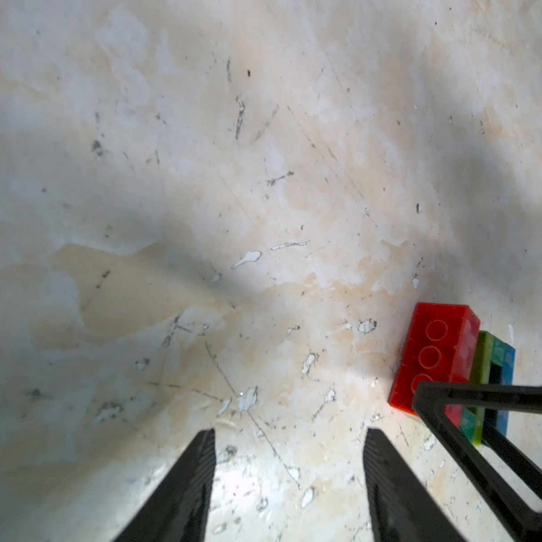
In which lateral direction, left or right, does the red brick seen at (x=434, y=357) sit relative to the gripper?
right
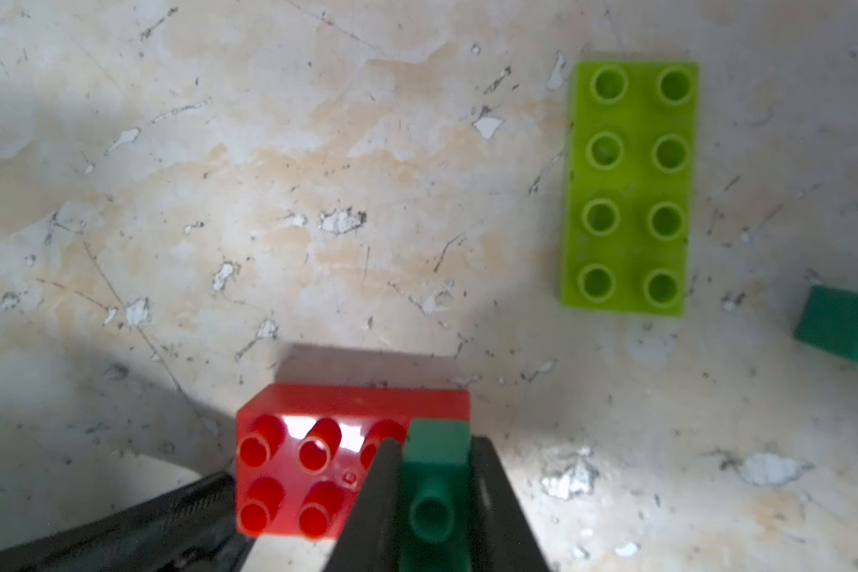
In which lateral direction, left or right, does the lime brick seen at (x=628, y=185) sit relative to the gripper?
right
